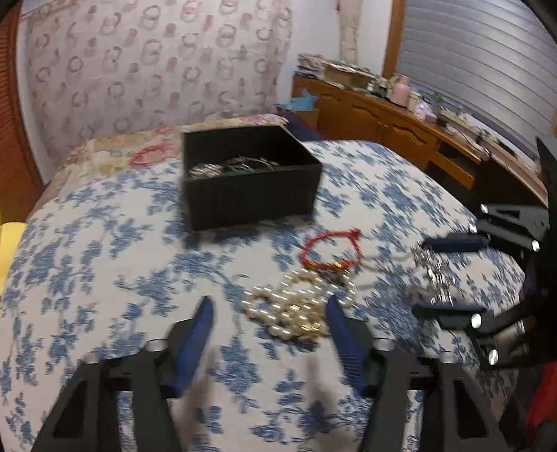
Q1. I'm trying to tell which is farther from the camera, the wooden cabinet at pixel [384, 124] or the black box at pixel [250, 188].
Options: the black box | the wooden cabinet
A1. the wooden cabinet

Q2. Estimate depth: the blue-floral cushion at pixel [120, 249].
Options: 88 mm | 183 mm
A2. 183 mm

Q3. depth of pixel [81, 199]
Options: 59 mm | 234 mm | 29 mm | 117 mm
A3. 234 mm

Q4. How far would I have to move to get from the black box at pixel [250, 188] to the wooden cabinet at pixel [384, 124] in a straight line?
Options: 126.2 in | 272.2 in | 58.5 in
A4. 58.5 in

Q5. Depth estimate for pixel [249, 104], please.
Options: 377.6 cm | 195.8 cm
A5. 195.8 cm

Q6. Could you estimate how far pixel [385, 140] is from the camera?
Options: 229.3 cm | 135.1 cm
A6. 135.1 cm

